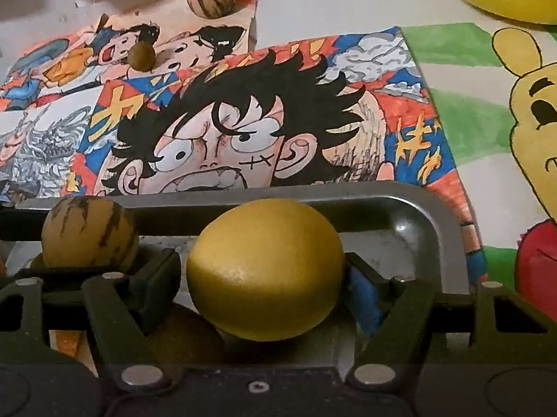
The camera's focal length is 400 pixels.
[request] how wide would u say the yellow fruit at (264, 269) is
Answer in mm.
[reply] 50
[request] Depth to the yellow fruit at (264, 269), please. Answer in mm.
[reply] 113
